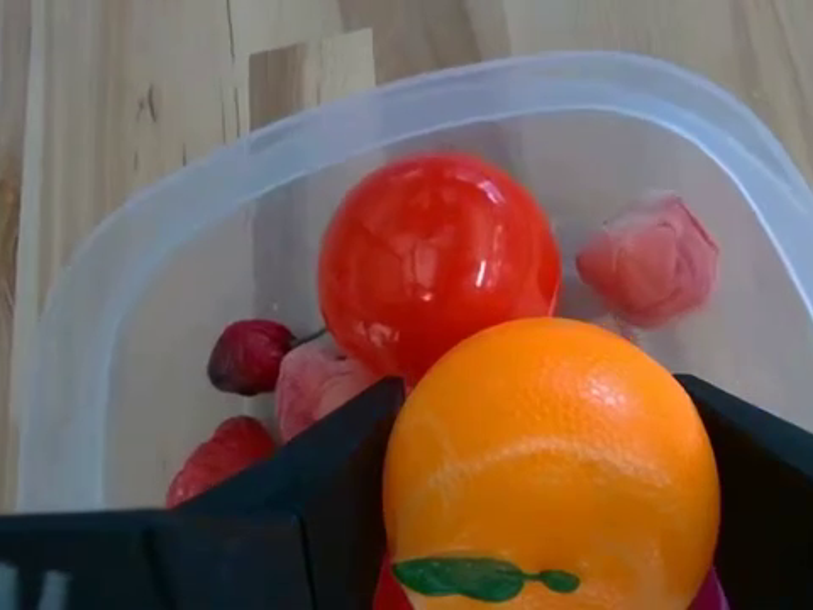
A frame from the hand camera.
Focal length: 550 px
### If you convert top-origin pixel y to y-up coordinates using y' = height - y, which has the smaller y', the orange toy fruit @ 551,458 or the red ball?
the orange toy fruit

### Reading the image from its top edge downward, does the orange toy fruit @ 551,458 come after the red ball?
yes

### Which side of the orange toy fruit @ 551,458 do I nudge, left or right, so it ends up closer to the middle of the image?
right

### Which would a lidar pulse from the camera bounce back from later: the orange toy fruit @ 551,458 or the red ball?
the red ball

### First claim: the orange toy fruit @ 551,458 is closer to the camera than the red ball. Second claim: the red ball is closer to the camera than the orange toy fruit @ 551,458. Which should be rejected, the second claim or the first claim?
the second claim

